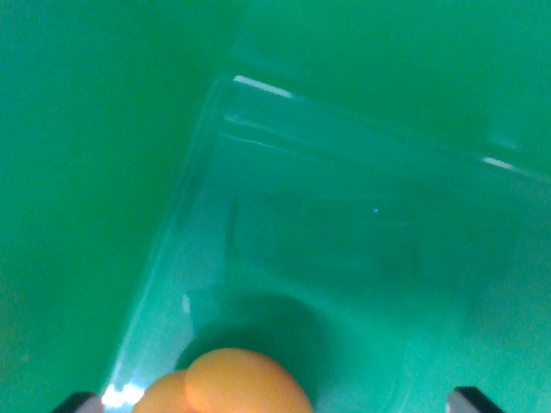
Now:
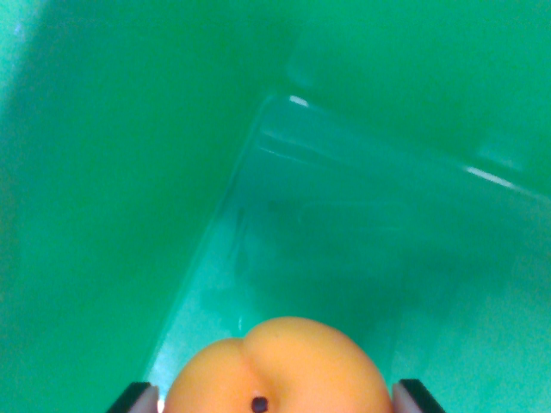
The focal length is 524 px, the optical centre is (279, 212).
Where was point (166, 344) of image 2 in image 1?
[124, 352]
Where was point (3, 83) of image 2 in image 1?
out of view
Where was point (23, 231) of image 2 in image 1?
out of view
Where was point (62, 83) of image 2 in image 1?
out of view
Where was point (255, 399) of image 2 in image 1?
out of view
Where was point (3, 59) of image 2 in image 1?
out of view
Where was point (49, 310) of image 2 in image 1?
out of view
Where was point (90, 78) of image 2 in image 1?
out of view
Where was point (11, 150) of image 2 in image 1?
out of view
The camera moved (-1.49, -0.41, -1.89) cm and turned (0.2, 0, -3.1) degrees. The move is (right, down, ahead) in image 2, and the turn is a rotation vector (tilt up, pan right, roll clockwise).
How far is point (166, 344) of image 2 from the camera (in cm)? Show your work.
Match in image 1: (124, 352)
Lens distortion: small
With the camera's turn undone = (124, 352) rotated by (-0.2, 0, 3.1) degrees = (116, 345)
Disparity in x = 116 - 166 = -50 px
Pixels from centre = 116 - 279 = -163 px
Depth = (focal length × move right - pixels from centre × move ahead) / disparity = (524 × (-1.49) - (-163) × (-1.89)) / (-50) = (-780.76 - 308.07) / (-50) = -1088.83 / (-50) = 21.8 cm
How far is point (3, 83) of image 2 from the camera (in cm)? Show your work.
Match in image 1: out of view, so can't triangulate
Estimated depth ≈ 9.4 cm
